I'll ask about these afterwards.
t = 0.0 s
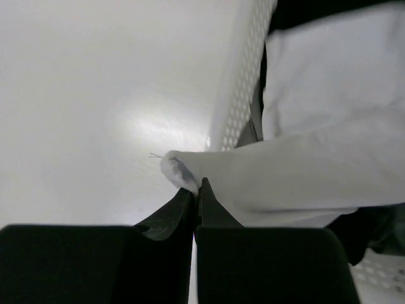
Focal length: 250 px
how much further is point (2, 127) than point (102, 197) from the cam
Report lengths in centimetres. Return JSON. {"value_cm": 7.3}
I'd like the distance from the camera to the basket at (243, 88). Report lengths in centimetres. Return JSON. {"value_cm": 26.4}
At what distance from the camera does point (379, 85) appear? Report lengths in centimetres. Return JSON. {"value_cm": 24.2}
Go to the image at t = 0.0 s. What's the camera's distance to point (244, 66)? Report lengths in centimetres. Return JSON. {"value_cm": 25.8}
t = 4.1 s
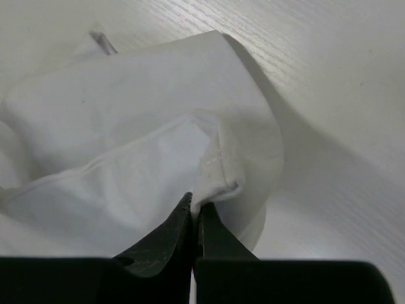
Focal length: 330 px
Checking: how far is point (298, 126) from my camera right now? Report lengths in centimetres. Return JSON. {"value_cm": 24.7}
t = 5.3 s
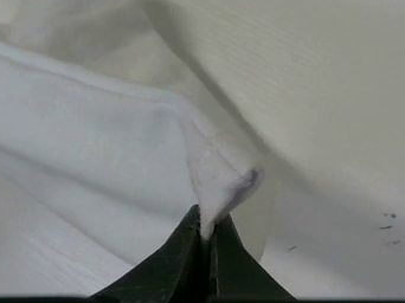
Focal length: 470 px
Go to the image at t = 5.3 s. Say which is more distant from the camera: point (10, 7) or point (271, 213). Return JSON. {"value": "point (10, 7)"}
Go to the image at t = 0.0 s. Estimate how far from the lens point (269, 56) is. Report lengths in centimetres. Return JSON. {"value_cm": 27.4}
